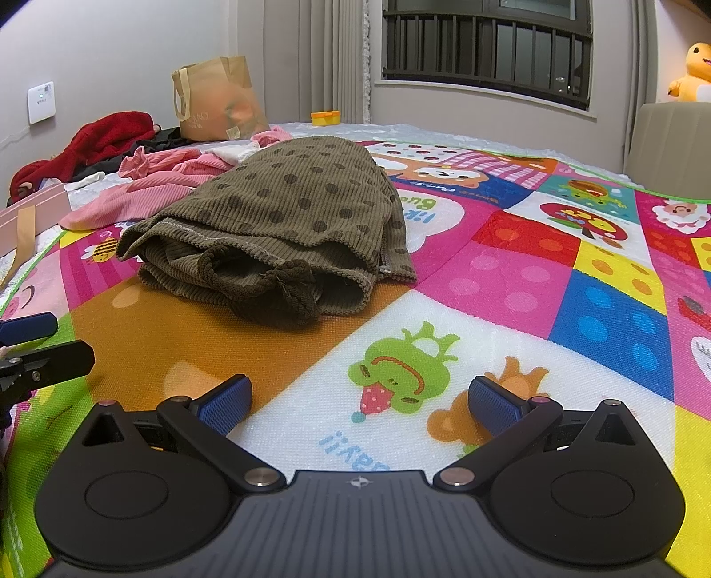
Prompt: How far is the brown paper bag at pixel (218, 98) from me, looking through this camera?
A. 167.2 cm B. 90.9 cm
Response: B. 90.9 cm

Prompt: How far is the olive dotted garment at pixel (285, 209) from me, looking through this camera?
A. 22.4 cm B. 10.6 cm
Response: A. 22.4 cm

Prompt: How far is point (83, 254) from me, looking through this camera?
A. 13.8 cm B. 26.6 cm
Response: B. 26.6 cm

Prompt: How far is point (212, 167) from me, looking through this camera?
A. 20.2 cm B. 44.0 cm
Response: B. 44.0 cm

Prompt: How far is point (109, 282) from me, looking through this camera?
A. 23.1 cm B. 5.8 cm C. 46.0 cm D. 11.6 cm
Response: A. 23.1 cm

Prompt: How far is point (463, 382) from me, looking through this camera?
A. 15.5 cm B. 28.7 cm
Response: A. 15.5 cm

